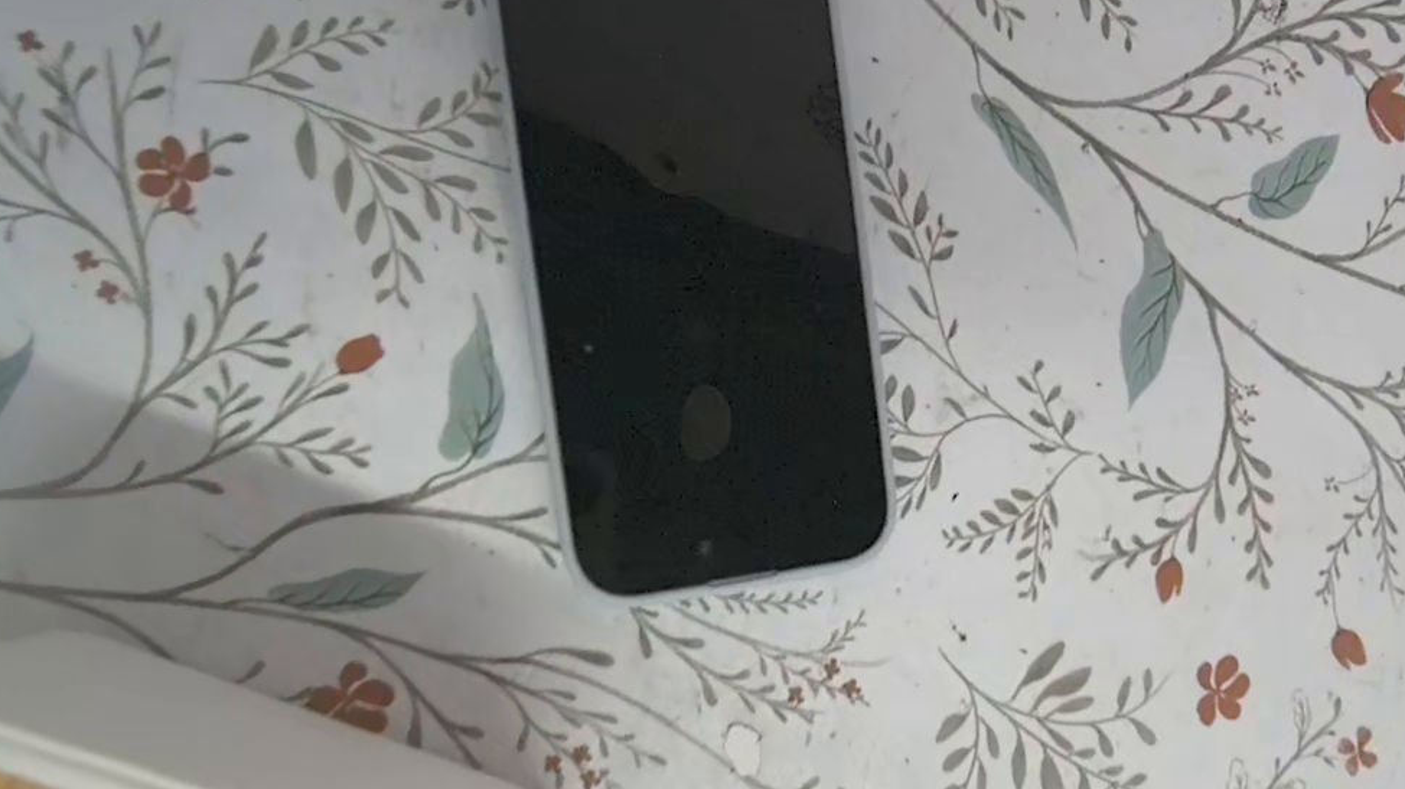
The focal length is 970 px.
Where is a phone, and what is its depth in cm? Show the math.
Pixel: (674, 81)
Opposite edges: (527, 228), (851, 187)
Size in pixels = √((851 - 527)² + (228 - 187)²) = 327 px
Real size ≈ 6.7 cm
Depth = focal length × real size / size in pixels = 970 × 6.7 / 327 = 19.9 cm
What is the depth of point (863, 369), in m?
0.210
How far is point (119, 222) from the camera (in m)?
0.189
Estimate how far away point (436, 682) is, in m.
0.204
